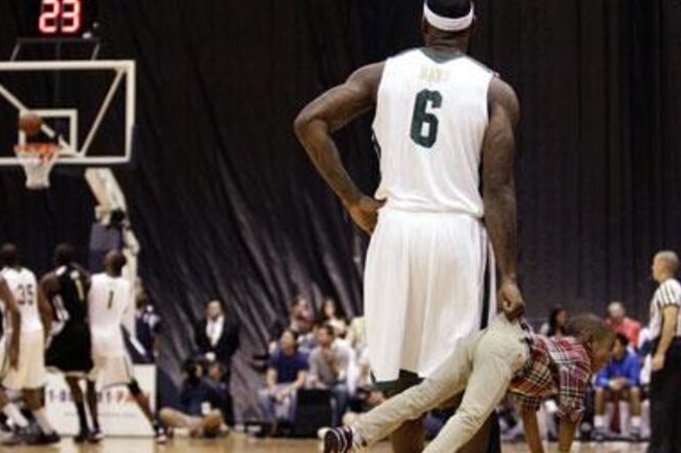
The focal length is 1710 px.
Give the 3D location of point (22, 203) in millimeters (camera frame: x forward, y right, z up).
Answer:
(24208, -4512, 322)

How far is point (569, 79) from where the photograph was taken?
22.6m

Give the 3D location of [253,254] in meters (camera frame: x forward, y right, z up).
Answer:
(23.41, -1.19, -0.38)

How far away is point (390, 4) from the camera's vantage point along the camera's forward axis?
2318 centimetres

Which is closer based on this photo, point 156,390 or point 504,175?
point 504,175

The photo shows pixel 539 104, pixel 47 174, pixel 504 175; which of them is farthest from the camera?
pixel 539 104

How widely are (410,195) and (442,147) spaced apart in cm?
23

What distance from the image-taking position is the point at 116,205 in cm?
2093

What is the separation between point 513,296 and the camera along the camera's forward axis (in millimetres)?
6622

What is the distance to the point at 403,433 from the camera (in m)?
6.92

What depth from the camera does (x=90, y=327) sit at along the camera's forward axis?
675 inches

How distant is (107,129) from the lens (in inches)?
936

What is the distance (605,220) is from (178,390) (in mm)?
5991

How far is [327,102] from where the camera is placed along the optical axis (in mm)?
6794

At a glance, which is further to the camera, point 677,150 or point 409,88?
point 677,150

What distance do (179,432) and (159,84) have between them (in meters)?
5.79

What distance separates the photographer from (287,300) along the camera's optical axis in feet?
76.5

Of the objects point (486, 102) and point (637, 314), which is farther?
point (637, 314)

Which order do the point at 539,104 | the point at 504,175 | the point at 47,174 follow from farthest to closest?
the point at 539,104 > the point at 47,174 > the point at 504,175

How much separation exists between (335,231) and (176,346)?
271cm

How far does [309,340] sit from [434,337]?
1446cm

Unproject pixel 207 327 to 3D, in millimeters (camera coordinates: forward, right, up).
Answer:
(21658, -1693, -1286)

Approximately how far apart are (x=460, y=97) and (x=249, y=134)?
56.2 ft
